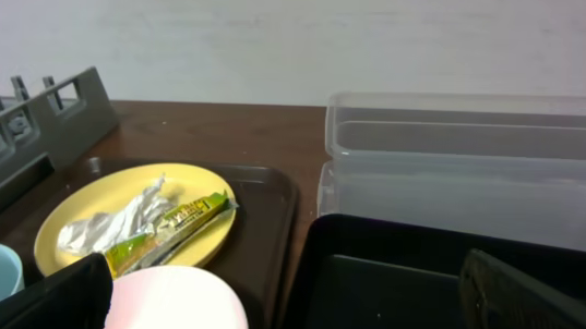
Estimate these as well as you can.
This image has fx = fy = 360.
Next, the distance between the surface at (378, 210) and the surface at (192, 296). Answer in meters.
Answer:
Around 0.202 meters, point to point.
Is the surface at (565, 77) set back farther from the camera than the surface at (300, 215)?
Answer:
yes
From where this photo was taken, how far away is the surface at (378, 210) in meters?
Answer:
0.365 meters from the camera.
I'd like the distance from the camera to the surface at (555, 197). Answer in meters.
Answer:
0.388 meters, roughly.
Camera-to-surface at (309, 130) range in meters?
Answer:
Looks like 0.535 meters.
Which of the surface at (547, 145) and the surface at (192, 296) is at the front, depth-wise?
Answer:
Should be the surface at (192, 296).
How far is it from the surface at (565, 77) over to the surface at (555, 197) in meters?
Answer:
Approximately 0.263 meters.
